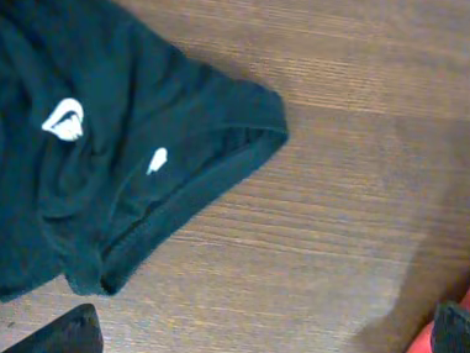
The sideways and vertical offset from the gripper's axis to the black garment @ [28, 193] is 162 millimetres left and 52 millimetres down.
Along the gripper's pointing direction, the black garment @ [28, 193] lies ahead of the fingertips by 166 millimetres.
